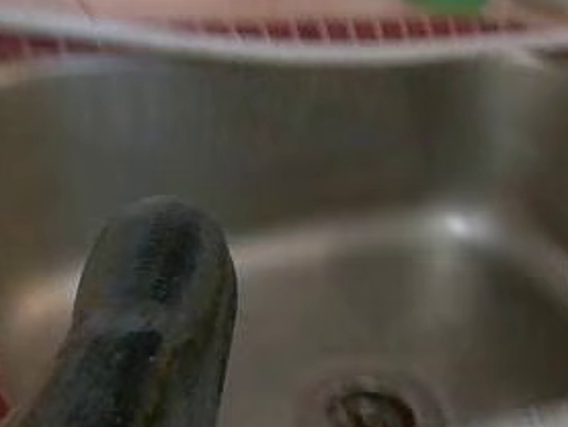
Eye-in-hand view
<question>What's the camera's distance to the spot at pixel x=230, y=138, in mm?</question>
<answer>It's about 476 mm away.</answer>
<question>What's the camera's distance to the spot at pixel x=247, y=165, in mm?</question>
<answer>It's about 491 mm away.</answer>
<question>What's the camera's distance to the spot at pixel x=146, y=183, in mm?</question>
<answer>It's about 465 mm away.</answer>
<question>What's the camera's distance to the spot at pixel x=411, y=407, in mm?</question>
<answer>It's about 455 mm away.</answer>
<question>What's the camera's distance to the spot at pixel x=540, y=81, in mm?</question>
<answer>It's about 528 mm away.</answer>
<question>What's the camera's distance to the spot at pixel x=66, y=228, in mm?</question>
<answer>It's about 448 mm away.</answer>
